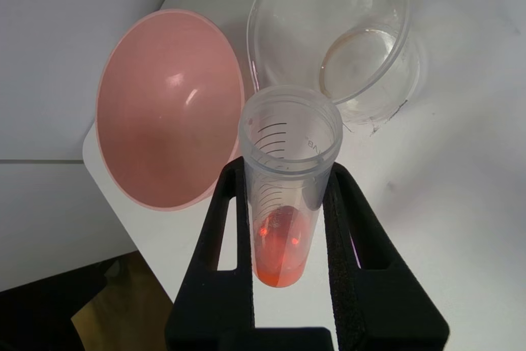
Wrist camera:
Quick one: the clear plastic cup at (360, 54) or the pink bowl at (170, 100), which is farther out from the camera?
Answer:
pink bowl
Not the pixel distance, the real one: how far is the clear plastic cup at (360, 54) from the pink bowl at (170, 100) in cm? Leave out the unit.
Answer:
17.2
